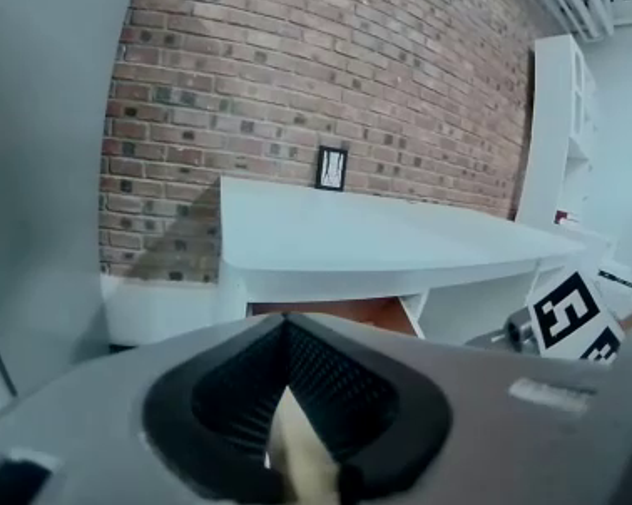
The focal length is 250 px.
proximity winner the point at (335,114) vs the point at (438,137) - the point at (335,114)
farthest of the point at (407,263) and the point at (263,12) - the point at (263,12)
the point at (335,114) ↔ the point at (438,137) distance - 54.6 cm
d_depth(the point at (437,166), the point at (50,147)) - 79.7 cm
distance camera to the point at (372,226) - 50.4 cm
the point at (372,226)–the point at (437,166) distance - 80.5 cm
